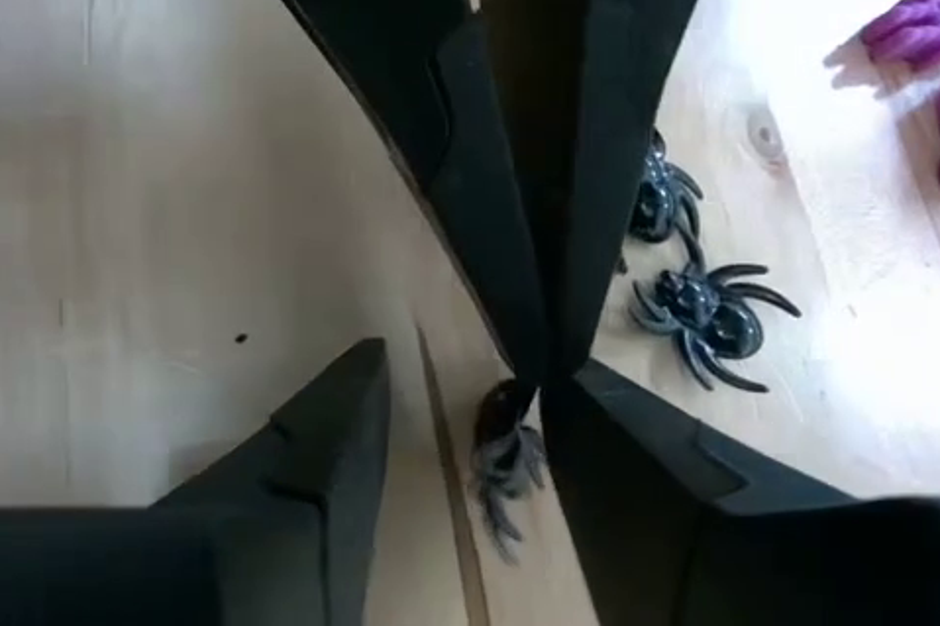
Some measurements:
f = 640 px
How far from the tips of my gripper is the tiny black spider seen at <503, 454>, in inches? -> 0.5 inches
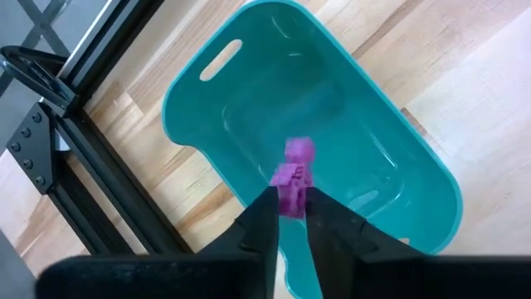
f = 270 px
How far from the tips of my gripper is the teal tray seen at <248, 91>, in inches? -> 4.4 inches
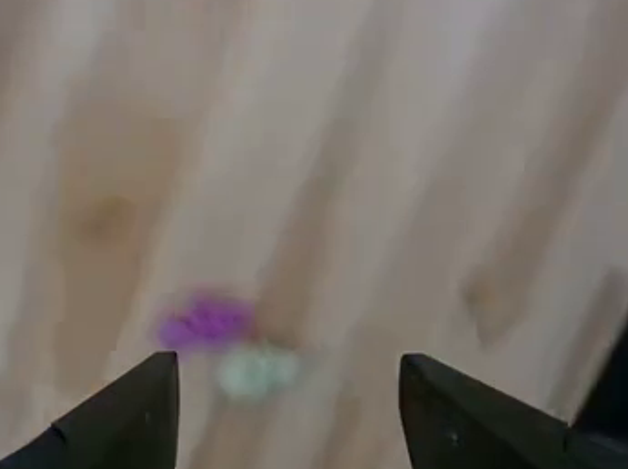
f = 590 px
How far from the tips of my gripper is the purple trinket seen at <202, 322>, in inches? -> 4.6 inches
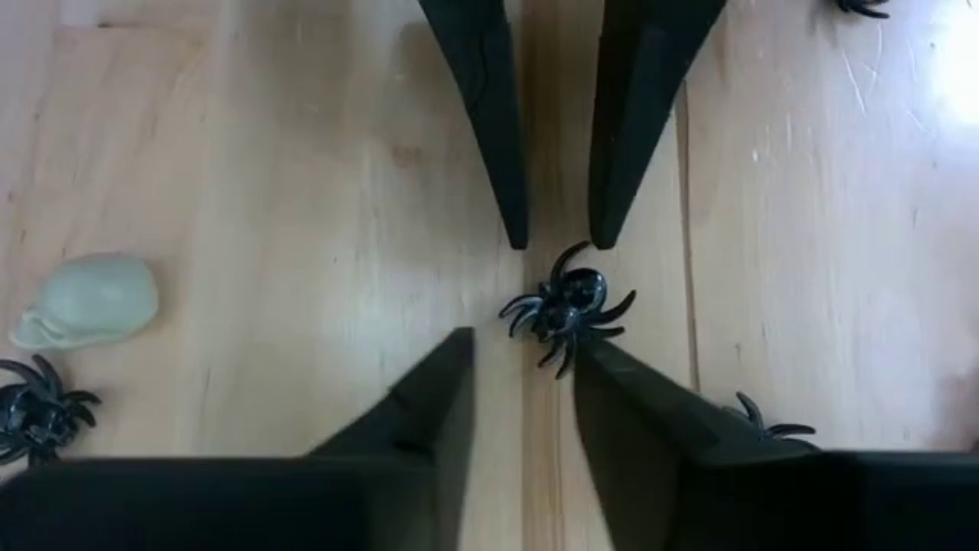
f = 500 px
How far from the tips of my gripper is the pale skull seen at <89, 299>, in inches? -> 3.9 inches
